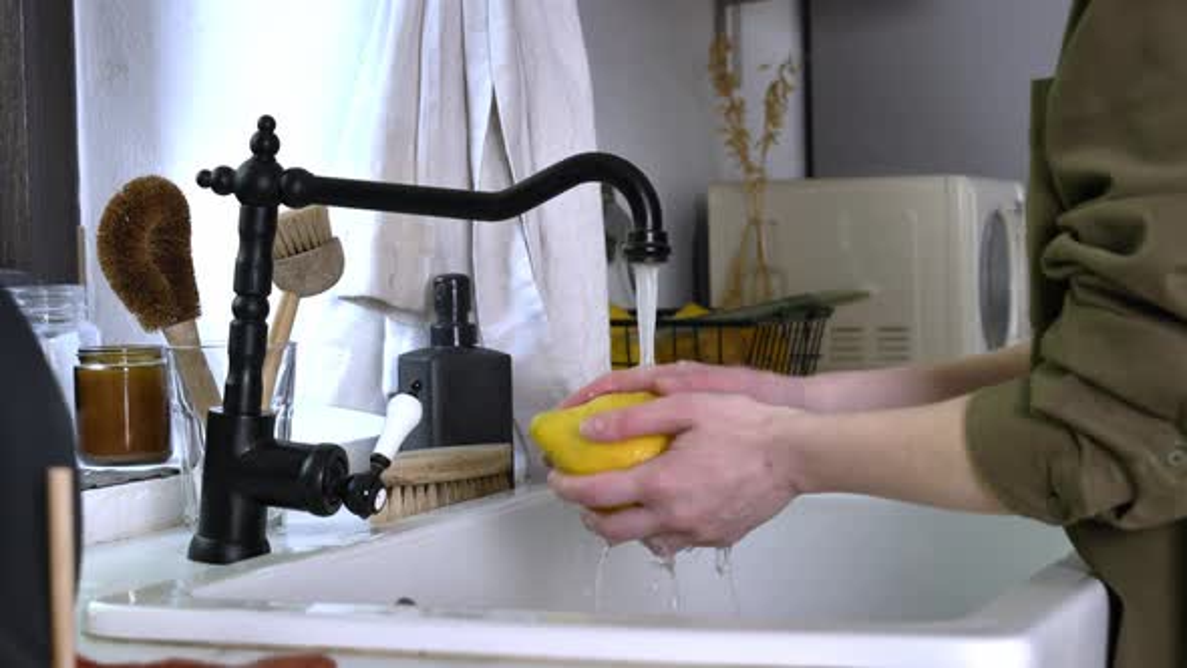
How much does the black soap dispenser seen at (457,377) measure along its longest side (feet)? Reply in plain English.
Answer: At its longest, the black soap dispenser seen at (457,377) measures roughly 0.4 feet.
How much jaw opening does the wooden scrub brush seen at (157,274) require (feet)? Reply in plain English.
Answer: Edge to edge, the wooden scrub brush seen at (157,274) spans 0.2 feet.
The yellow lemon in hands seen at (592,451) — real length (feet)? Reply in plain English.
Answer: Physically, the yellow lemon in hands seen at (592,451) is about 0.3 feet in length.
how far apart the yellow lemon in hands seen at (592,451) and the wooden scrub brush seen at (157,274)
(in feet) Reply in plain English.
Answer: The real-world distance between the yellow lemon in hands seen at (592,451) and the wooden scrub brush seen at (157,274) is approximately 1.2 feet.
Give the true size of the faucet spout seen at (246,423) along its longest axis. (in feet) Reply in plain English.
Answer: Based on the photo, the length of the faucet spout seen at (246,423) is estimated at 1.2 feet.
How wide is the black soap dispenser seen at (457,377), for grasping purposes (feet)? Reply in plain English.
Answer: The breadth of the black soap dispenser seen at (457,377) is about 0.3 feet.
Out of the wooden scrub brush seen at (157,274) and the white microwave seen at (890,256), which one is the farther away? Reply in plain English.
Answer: Depth comparison of the wooden scrub brush seen at (157,274) and the white microwave seen at (890,256): the farther is the white microwave.
